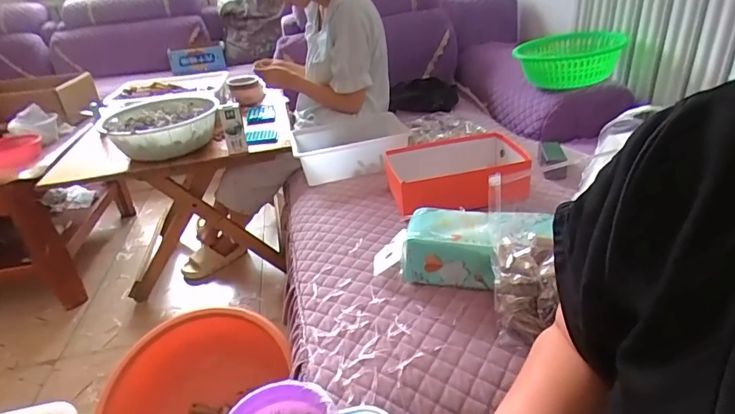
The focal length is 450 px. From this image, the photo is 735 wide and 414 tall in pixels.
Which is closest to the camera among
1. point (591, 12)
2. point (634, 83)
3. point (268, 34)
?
point (634, 83)

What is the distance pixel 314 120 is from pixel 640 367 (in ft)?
4.206

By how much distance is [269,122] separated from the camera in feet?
4.907

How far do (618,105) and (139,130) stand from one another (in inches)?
58.95

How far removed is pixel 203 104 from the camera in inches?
52.03

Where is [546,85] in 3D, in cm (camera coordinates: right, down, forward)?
(58.8, -40.0, 147.8)

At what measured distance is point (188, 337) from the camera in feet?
2.813

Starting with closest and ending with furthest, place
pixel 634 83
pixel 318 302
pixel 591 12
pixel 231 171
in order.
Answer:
1. pixel 318 302
2. pixel 231 171
3. pixel 634 83
4. pixel 591 12

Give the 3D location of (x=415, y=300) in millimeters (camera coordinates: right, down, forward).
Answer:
(82, 160, 774)

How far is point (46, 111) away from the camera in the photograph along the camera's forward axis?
159.7 centimetres

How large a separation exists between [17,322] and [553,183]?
170.6cm

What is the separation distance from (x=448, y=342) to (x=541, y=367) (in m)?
0.313

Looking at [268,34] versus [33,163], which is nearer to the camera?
[33,163]

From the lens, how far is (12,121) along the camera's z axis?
4.743ft

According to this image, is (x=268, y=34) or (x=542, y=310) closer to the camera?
(x=542, y=310)

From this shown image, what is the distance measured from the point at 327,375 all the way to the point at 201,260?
3.566 feet

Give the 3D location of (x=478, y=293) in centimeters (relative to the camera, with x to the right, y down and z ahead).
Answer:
(18.9, 14.8, 76.9)

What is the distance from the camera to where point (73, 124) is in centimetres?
164.8

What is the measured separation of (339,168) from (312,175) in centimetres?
7.7

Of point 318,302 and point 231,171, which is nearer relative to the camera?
point 318,302

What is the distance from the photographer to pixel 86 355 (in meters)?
1.326

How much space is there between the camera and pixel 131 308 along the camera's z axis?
150.5 cm

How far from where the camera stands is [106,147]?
1.389m
